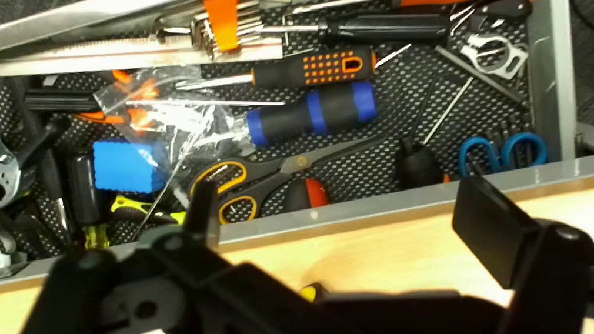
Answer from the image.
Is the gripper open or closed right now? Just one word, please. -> Open
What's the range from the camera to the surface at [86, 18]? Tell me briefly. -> 33.7 centimeters.
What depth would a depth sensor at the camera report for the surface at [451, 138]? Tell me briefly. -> Roughly 40.3 centimeters from the viewpoint.
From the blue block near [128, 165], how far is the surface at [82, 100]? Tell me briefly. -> Roughly 7.0 centimeters.
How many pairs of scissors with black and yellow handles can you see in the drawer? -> There is one pair of scissors with black and yellow handles.
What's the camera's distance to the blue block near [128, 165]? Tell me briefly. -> Around 38.5 centimeters.
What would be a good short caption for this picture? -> Robot gripper over a cluttered tool drawer
